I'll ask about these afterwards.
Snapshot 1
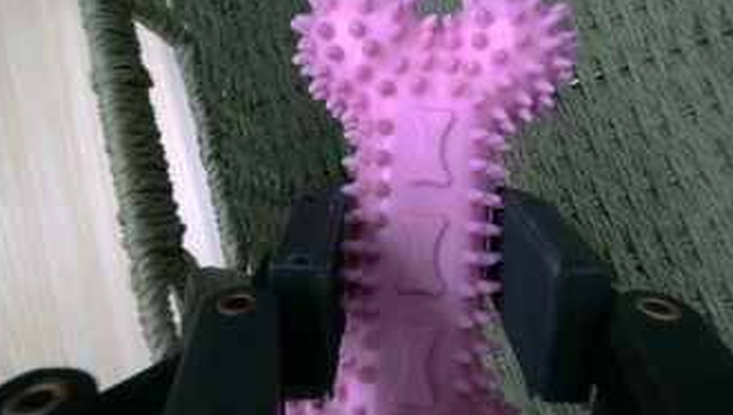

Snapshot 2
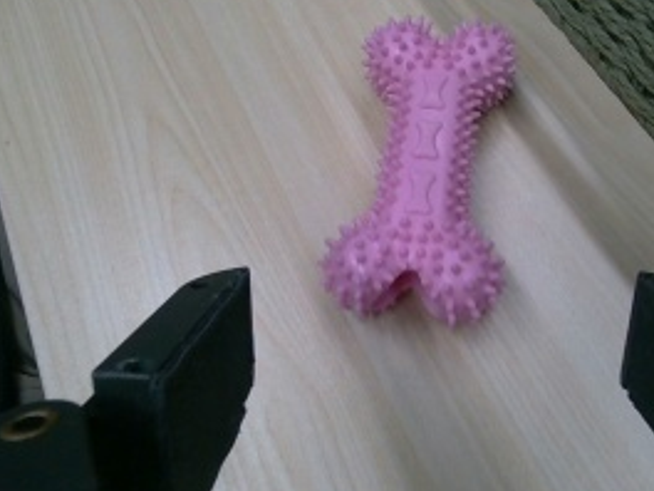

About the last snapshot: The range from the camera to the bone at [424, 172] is 18 cm.
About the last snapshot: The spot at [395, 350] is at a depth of 18 cm.
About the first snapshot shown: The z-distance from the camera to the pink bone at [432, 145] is 8 cm.
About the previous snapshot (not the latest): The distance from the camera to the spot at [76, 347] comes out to 25 cm.
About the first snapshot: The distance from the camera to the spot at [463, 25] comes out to 8 cm.
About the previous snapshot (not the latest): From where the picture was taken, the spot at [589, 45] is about 21 cm away.
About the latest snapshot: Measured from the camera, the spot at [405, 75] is 19 cm away.
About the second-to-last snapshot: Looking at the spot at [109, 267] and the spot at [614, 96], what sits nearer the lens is the spot at [614, 96].
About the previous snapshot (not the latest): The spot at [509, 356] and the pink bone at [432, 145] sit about 15 cm from each other.
